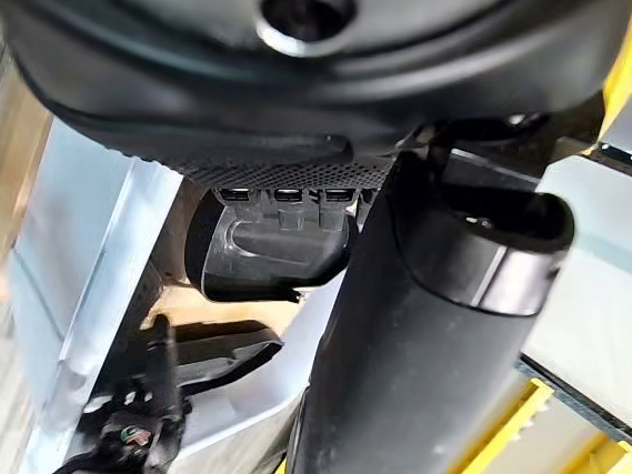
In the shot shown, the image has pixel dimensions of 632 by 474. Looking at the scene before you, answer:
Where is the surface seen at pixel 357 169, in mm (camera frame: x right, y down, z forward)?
(11, -17, 88)

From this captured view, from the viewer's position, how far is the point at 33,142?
42.9 cm

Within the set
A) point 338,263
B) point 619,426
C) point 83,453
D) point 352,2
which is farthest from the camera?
point 619,426

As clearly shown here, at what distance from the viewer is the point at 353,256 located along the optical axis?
73mm

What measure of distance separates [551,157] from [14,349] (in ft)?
2.837

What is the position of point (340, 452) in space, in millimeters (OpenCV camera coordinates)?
(6, 52, 79)

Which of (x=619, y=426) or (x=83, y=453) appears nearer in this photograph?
(x=83, y=453)

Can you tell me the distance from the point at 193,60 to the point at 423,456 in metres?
0.087

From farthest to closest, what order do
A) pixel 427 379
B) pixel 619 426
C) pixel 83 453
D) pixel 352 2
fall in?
pixel 619 426 → pixel 83 453 → pixel 427 379 → pixel 352 2

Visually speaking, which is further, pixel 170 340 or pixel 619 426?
pixel 619 426

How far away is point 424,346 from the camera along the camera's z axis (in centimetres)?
6.2

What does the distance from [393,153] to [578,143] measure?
0.101 ft

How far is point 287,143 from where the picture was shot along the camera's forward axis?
0.190ft

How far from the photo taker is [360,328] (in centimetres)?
6.8

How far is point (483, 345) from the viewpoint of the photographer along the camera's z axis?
60 millimetres

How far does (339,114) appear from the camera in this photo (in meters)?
0.051

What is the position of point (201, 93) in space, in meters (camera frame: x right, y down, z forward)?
(-0.016, -0.020, 0.049)

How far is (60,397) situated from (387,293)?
31.8 cm

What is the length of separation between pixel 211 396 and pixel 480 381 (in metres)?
0.505

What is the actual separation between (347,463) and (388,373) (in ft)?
0.102

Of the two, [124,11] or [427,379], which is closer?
[124,11]

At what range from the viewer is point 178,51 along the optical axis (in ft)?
0.148

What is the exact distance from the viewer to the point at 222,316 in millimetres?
435
